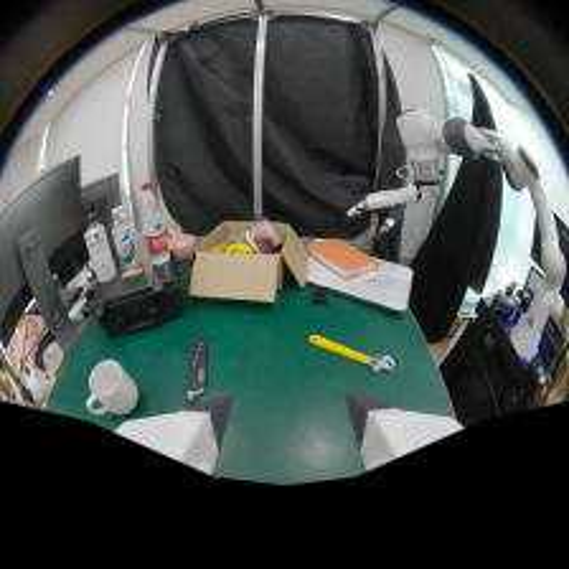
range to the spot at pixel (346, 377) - 409mm
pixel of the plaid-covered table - Not in this picture
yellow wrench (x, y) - (351, 354)
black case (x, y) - (140, 306)
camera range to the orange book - 710mm
